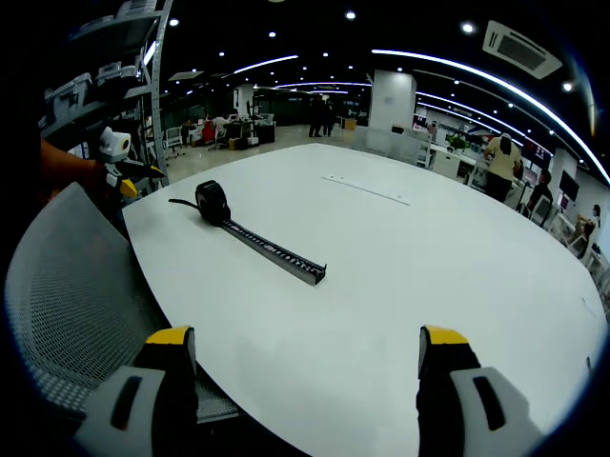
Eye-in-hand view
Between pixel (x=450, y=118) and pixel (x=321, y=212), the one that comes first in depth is pixel (x=321, y=212).
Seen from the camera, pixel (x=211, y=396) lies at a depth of 14 cm.
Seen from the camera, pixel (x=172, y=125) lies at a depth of 463 cm.
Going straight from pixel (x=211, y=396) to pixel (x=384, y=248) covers 36 cm.
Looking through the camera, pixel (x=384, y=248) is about 36 cm away.
